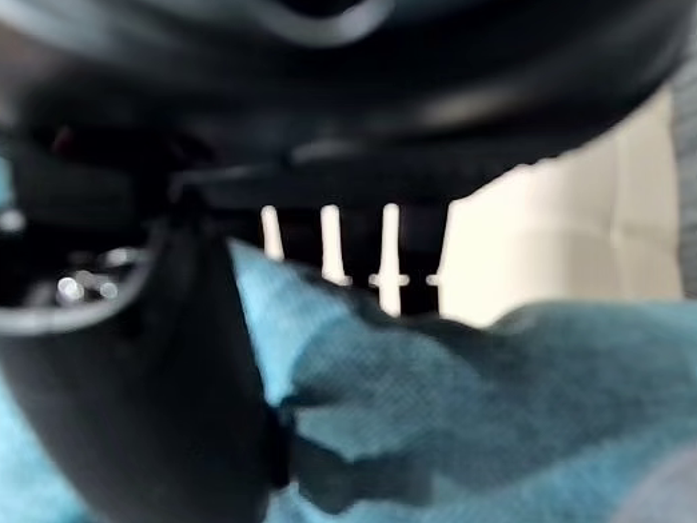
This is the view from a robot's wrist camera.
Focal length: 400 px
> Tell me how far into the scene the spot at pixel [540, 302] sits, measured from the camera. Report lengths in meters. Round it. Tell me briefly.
I'd say 0.14m.
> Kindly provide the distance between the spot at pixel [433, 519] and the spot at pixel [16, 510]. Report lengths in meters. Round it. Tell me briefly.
Just about 0.12m.
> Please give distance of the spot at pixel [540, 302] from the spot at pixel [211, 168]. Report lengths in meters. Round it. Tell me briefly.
About 0.12m, straight-line.
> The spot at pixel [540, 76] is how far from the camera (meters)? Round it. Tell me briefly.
I'd say 0.06m.
